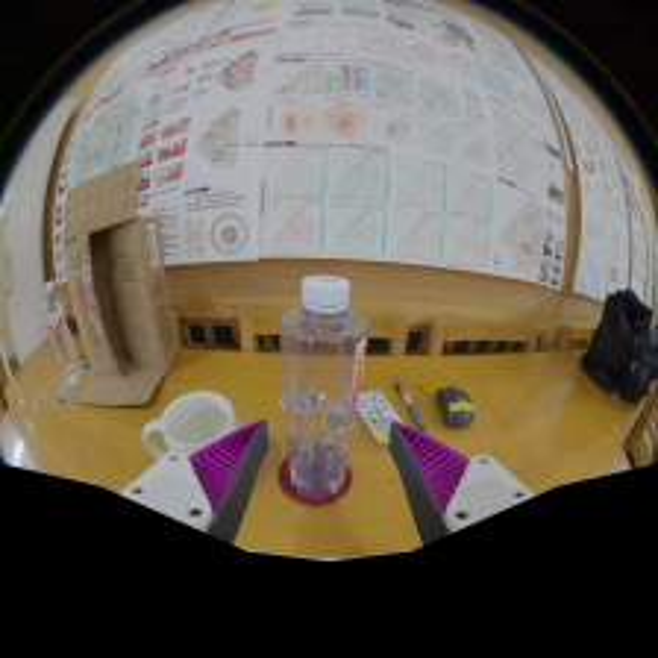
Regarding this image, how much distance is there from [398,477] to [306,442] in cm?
15.4

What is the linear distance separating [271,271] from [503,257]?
0.539 meters

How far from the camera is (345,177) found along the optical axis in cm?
43.0

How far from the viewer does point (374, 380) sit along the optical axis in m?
0.463

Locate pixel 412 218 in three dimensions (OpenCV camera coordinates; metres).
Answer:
(0.167, -0.218, 0.462)

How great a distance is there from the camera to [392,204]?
45.2 cm

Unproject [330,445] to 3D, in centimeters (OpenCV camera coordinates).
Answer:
(0.1, 10.0, 20.4)

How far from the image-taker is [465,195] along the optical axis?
0.435m

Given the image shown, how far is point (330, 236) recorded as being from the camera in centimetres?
47.7

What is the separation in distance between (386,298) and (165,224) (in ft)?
1.716

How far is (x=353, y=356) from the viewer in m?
0.172

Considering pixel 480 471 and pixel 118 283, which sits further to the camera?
pixel 118 283

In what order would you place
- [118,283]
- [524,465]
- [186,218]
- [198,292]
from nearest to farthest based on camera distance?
1. [524,465]
2. [118,283]
3. [186,218]
4. [198,292]

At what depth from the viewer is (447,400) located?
36.5cm

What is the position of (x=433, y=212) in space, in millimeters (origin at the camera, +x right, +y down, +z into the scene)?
(212, -234, 456)

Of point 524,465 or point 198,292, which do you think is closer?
point 524,465

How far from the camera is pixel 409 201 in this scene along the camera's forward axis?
448 mm

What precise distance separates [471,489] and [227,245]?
527 millimetres

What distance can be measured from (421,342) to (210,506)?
57.3 centimetres

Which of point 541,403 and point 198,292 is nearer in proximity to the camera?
point 541,403

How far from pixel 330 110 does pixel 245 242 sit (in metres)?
0.327

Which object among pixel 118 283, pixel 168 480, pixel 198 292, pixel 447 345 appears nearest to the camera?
pixel 168 480

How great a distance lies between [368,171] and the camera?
426 mm
